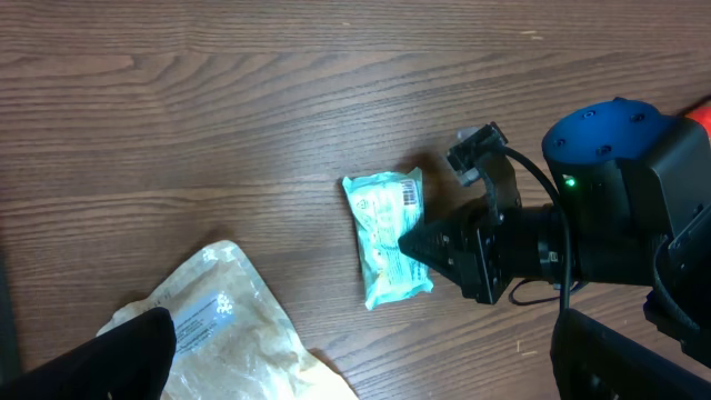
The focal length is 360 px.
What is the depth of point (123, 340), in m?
0.074
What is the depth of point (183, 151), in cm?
33.5
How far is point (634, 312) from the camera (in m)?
0.445
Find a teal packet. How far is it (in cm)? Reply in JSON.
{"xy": [383, 195], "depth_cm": 34.9}
